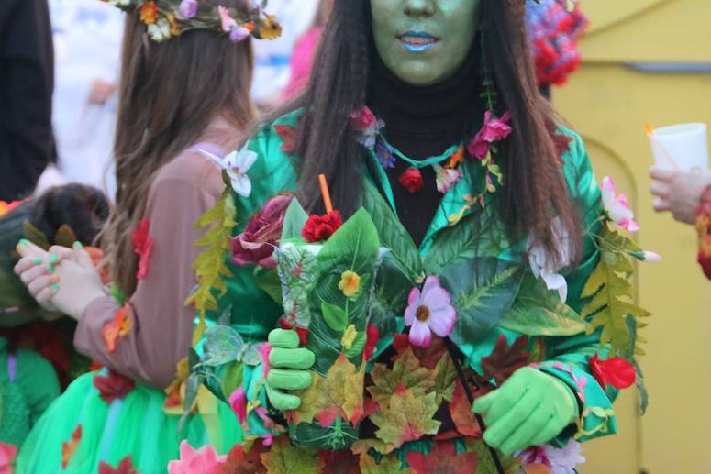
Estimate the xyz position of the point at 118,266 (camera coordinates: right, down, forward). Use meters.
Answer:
(-0.53, 0.07, 4.11)

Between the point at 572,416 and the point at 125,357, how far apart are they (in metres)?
1.46

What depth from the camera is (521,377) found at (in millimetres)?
2732

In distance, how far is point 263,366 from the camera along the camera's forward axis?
2.85 metres

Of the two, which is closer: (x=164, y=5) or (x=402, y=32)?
(x=402, y=32)

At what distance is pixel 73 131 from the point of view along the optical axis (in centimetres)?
886

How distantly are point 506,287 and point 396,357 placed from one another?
207 millimetres

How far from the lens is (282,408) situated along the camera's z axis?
8.99 ft

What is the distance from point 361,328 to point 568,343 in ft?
1.38

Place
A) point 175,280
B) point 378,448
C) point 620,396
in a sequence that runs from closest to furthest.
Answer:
point 378,448 → point 175,280 → point 620,396

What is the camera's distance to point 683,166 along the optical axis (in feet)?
14.7

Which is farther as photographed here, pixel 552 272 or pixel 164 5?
pixel 164 5

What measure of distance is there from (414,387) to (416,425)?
61mm

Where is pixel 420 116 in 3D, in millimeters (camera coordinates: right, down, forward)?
(108, -199, 3066)

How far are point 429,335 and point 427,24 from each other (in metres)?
0.51

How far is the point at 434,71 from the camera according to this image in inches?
118

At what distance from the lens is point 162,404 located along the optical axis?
4110mm

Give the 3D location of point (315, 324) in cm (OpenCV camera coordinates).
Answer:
(-6, 13, 274)

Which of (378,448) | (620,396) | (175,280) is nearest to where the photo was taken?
(378,448)

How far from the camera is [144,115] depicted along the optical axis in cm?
422

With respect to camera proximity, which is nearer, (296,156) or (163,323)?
(296,156)

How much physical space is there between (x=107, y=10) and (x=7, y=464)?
16.8ft

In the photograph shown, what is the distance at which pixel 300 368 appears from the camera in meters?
2.73
